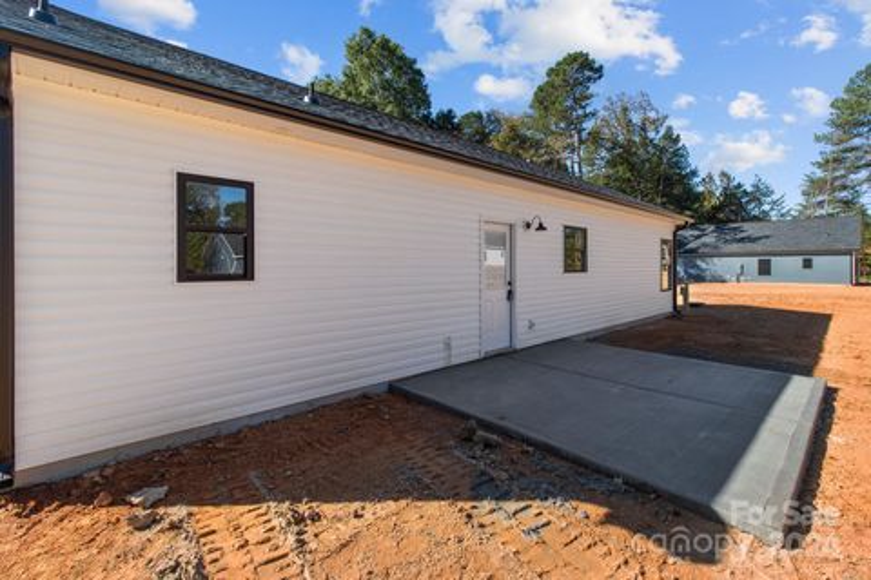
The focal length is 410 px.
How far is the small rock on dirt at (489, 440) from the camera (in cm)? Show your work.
Edge pixels: (474, 436), (502, 445)
Physical size ≈ 27.8 cm
Apparent size = √((502 − 474)² + (445 − 436)²) = 29 px
Distance = focal length × physical size / apparent size = 410 × 27.8 / 29 = 393.0 cm
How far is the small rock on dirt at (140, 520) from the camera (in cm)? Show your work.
Edge pixels: (127, 523), (158, 515)
Physical size ≈ 21.3 cm
Apparent size = √((158 − 127)² + (523 − 515)²) = 32 px
Distance = focal length × physical size / apparent size = 410 × 21.3 / 32 = 272.9 cm
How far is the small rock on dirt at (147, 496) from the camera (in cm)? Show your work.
Edge pixels: (130, 504), (168, 487)
Physical size ≈ 30.7 cm
Apparent size = √((168 − 130)² + (504 − 487)²) = 42 px
Distance = focal length × physical size / apparent size = 410 × 30.7 / 42 = 299.7 cm
